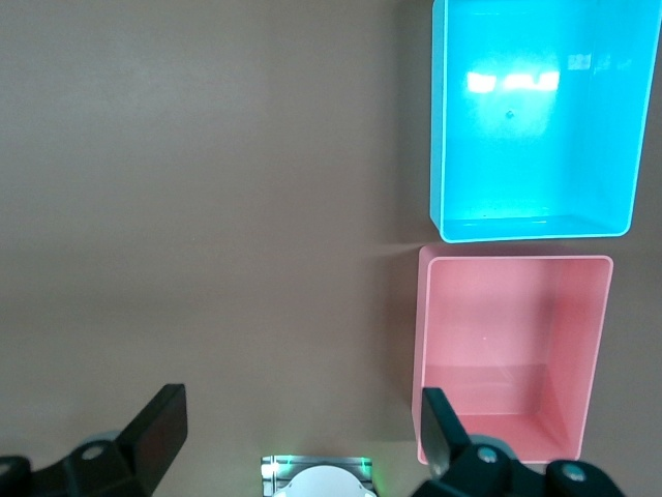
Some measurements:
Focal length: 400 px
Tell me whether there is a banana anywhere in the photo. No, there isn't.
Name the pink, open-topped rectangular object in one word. Bin
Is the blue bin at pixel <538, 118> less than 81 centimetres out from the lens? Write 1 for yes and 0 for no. 1
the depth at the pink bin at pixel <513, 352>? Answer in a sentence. I'd say 65.4 centimetres.
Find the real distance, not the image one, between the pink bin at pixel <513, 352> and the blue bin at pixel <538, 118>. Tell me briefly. Just about 36.7 centimetres.
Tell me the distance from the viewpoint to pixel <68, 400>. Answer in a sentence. I'd estimate 68.4 centimetres.
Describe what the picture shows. An empty bright blue bin and an empty pink bin sit on a plain grayish-brown surface, with black gripper fingers and a white rounded part at the bottom edge.
